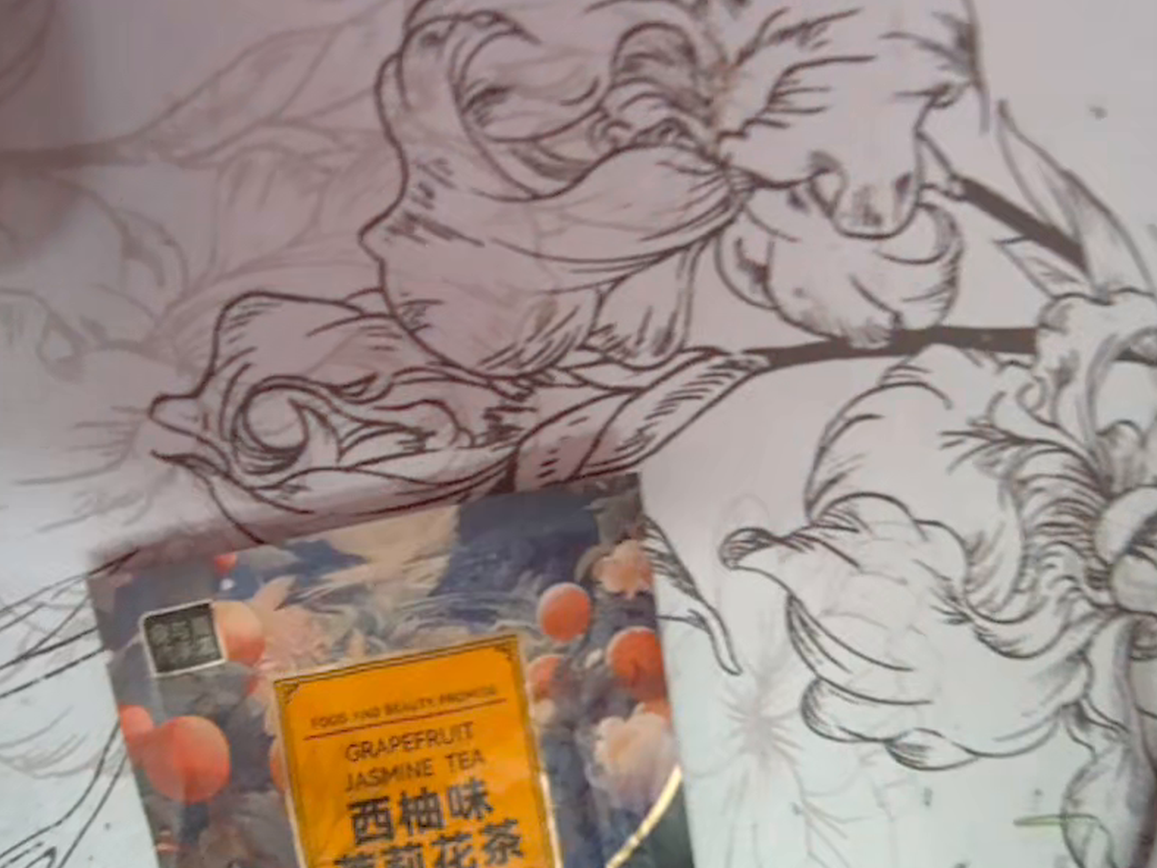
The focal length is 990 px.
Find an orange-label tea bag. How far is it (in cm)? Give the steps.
Pixel: (417, 807)
Endpoints: (299, 849), (548, 801)
Span in pixels = √((548 − 299)² + (849 − 801)²) = 254 px
Actual span ≈ 3.7 cm
Distance = focal length × actual span / span in pixels = 990 × 3.7 / 254 = 14.4 cm
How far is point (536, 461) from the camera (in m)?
0.148
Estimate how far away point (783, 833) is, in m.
0.160
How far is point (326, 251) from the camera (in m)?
0.140
